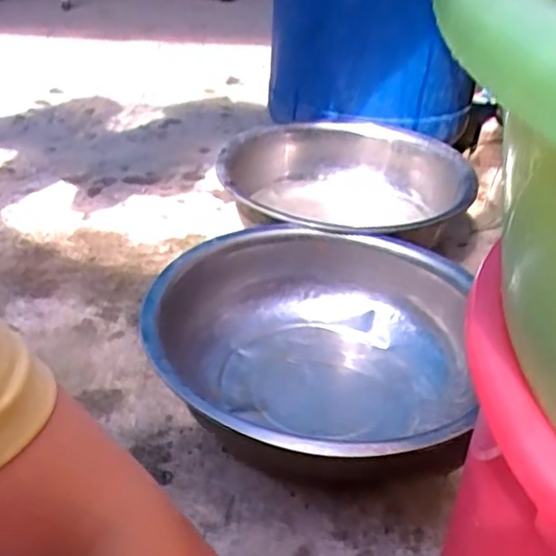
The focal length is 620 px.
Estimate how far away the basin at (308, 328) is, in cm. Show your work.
Opposite edges: (142, 342), (463, 342)
Real size ≈ 34.5 cm
Size in pixels = 463 - 142 = 321 px
Distance from the camera = focal length * real size / size in pixels = 620 * 34.5 / 321 = 66.6 cm
